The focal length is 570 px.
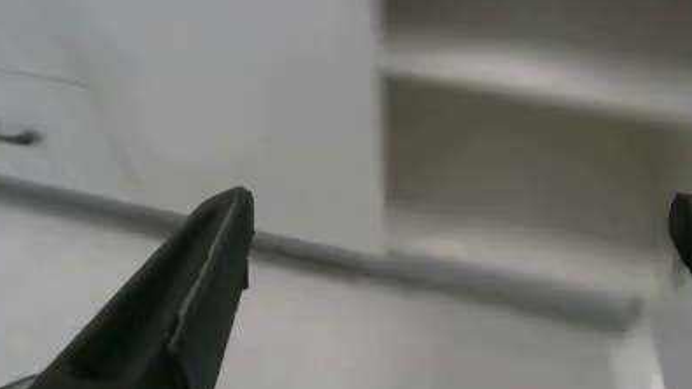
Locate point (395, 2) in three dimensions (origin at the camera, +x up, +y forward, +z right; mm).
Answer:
(231, 702, 61)

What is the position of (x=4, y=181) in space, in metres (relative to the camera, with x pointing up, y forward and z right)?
(0.022, 1.133, -0.613)

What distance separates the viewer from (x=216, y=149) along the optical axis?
0.83 m

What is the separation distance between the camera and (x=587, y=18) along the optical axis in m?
0.67

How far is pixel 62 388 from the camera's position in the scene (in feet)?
0.26

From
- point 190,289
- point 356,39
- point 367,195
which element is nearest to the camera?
point 190,289

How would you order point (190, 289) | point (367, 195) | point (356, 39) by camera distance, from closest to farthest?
point (190, 289) → point (356, 39) → point (367, 195)

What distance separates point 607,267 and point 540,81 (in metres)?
0.31

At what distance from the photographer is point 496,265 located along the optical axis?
0.77 meters

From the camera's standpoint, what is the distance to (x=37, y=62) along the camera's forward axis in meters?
0.83

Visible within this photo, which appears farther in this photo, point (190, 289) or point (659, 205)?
point (659, 205)

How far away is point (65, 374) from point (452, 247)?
0.74 metres

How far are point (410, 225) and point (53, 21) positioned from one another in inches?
20.39

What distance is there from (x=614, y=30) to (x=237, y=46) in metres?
0.44

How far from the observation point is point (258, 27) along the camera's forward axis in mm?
652

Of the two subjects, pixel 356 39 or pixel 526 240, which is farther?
pixel 526 240

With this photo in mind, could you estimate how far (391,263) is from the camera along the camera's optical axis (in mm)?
904

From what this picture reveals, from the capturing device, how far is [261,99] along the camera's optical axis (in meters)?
0.73

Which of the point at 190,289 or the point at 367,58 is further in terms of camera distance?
the point at 367,58

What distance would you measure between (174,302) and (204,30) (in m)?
0.63

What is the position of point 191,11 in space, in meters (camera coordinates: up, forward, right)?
(0.201, 0.670, -0.167)

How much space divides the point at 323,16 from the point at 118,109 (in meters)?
0.37

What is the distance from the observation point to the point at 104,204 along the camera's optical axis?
1069 mm
